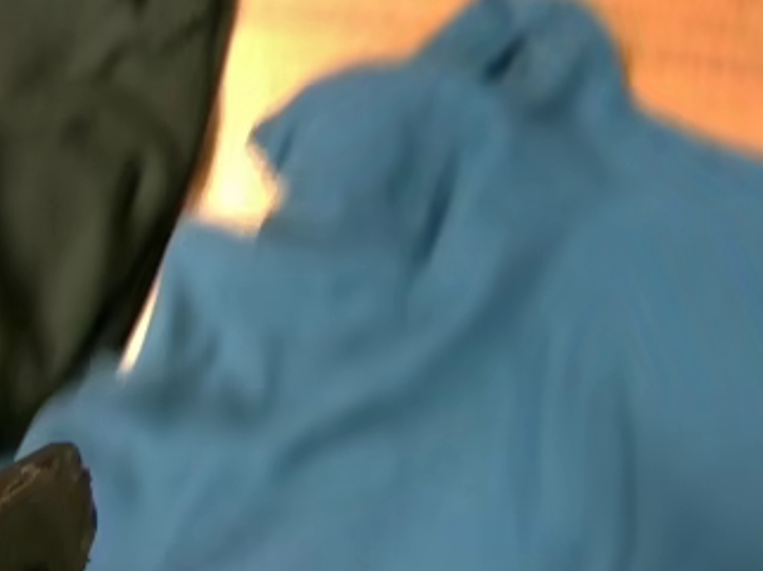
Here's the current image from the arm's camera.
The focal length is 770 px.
- how far till the fingertips are even with the black garment near [72, 5]
- Approx. 24.9 cm.
- Is the black garment near [72, 5] leftwards compared to the claw?
- Yes.
